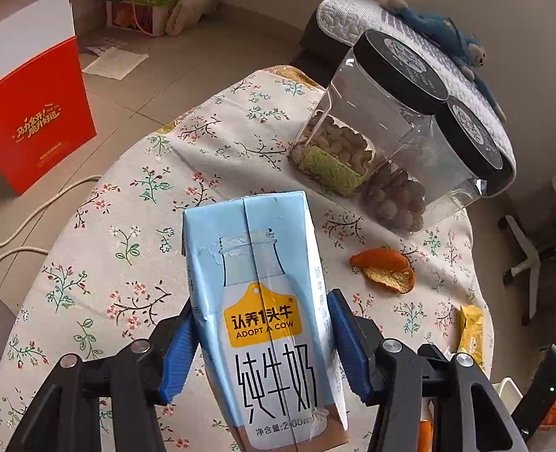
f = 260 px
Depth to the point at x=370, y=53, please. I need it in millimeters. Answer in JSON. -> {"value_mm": 156}
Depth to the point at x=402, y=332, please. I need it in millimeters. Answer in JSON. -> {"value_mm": 249}
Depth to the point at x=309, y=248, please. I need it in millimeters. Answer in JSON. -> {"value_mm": 99}
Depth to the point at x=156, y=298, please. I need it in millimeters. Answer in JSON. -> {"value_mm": 188}
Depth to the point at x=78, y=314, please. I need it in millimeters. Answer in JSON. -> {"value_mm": 156}
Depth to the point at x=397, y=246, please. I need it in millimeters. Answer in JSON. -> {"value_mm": 275}
